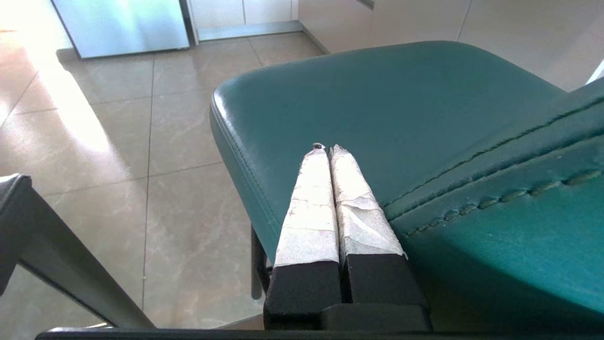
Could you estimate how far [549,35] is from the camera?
60.2cm

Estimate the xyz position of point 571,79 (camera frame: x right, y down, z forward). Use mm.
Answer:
(518, -184, 582)

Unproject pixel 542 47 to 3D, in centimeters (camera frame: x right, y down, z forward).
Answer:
(49.2, -25.9, 61.8)

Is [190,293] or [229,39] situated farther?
[229,39]

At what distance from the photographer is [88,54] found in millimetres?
1732

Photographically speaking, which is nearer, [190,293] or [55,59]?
[190,293]

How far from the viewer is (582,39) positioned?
0.553 metres

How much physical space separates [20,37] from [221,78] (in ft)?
4.979

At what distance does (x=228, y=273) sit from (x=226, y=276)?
0.038 feet

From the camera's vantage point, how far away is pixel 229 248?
3.030 feet

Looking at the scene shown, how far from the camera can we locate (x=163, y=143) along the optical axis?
4.181 feet

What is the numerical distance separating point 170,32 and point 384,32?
1313mm

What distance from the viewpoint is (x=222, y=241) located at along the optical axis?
0.940m

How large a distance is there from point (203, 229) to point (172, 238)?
92mm

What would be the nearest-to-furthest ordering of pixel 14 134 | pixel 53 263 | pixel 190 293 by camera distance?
pixel 53 263
pixel 190 293
pixel 14 134

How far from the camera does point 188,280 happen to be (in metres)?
0.844

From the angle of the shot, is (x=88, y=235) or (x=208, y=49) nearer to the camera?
(x=88, y=235)

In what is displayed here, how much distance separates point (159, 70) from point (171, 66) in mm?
71

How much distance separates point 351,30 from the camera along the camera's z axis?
133.4cm

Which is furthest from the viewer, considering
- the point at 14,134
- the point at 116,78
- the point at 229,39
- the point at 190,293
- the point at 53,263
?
the point at 229,39

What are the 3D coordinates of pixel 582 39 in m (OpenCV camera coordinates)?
(0.512, -0.247, 0.555)

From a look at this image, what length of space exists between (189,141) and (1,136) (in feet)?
2.566

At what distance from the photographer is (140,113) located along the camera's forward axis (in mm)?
1431
